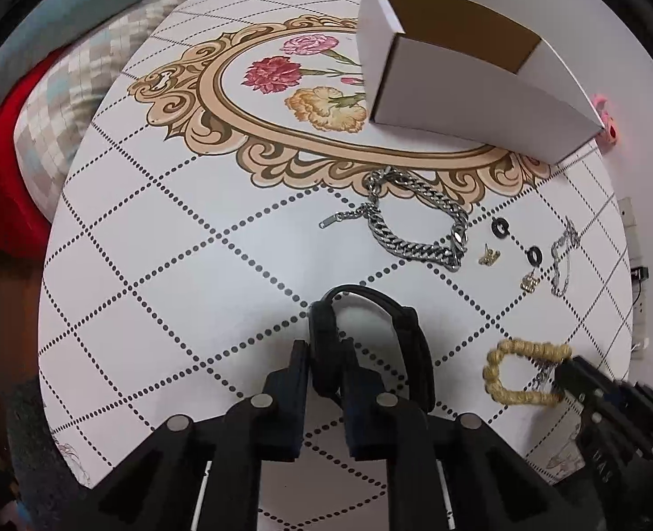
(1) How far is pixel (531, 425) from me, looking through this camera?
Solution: 12 centimeters
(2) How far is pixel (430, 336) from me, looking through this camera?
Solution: 13 centimeters
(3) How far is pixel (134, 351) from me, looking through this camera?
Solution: 12 centimeters
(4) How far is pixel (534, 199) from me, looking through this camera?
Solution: 16 centimeters
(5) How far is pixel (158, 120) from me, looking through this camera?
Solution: 15 centimeters
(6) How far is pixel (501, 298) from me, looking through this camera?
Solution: 14 centimeters
